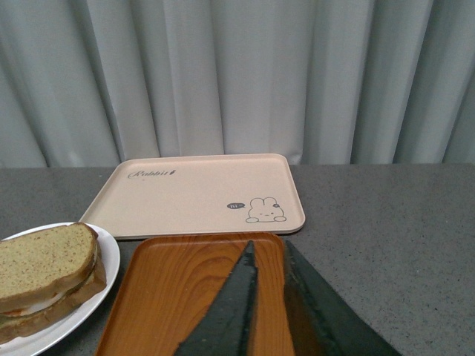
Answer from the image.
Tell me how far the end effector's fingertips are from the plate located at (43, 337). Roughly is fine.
34 cm
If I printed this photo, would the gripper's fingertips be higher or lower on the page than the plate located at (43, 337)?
higher
